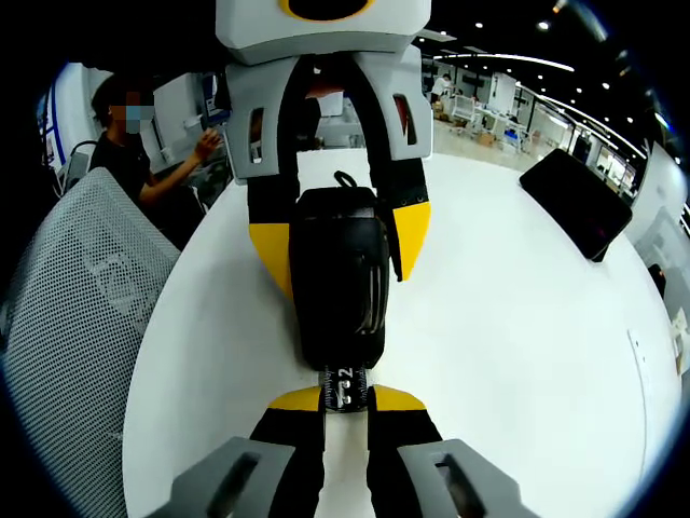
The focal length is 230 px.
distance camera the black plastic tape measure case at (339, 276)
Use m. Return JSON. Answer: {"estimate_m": 0.100}
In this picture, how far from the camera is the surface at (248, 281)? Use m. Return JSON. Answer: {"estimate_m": 0.191}
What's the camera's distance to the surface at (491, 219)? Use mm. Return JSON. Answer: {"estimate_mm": 253}
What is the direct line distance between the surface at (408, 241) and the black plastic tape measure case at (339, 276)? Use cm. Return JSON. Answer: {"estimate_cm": 4.5}
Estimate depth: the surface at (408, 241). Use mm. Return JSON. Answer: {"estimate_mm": 119}
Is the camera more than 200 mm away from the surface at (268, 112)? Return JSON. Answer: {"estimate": false}
